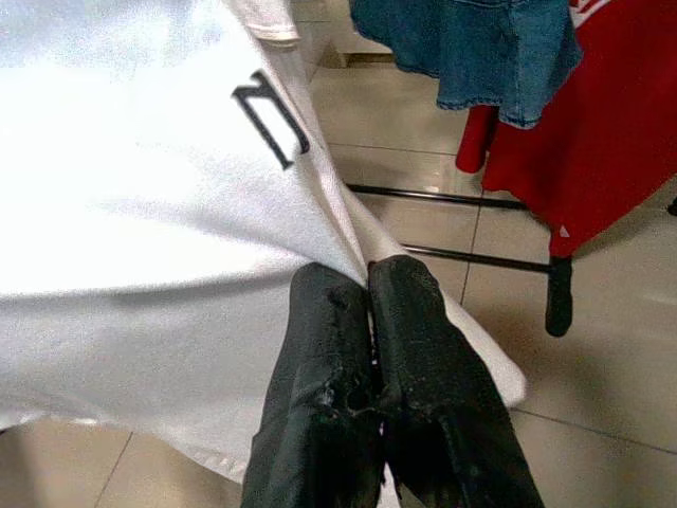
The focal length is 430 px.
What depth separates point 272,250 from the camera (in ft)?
0.297

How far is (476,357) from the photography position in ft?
0.220

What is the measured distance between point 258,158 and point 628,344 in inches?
36.37

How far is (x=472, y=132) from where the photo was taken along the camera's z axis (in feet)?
2.599

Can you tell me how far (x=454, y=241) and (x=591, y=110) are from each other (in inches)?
16.93

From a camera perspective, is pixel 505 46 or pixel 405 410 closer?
pixel 405 410

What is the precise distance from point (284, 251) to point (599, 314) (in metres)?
0.901

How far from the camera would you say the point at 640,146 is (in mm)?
512

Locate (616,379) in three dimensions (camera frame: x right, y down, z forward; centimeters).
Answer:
(50.4, 24.5, 76.8)

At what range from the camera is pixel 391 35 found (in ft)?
1.839

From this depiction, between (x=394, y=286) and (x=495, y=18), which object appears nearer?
(x=394, y=286)

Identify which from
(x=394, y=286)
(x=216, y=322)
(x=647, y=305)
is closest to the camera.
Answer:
(x=394, y=286)

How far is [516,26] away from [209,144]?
0.390 metres

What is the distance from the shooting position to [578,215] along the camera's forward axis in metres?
0.702

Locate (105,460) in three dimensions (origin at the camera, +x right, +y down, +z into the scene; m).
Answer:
(-0.459, 0.427, 0.835)

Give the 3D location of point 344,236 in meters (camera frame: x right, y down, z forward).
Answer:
(0.001, -0.002, 0.085)

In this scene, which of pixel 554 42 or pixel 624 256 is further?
pixel 624 256

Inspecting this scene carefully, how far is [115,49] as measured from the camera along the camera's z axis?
108 millimetres

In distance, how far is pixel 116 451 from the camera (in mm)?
840

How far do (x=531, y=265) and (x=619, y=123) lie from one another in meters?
0.406

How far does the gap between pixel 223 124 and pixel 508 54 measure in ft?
1.344

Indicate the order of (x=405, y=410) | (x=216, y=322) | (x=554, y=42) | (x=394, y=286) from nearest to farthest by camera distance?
(x=405, y=410)
(x=394, y=286)
(x=216, y=322)
(x=554, y=42)

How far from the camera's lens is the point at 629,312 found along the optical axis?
812 millimetres
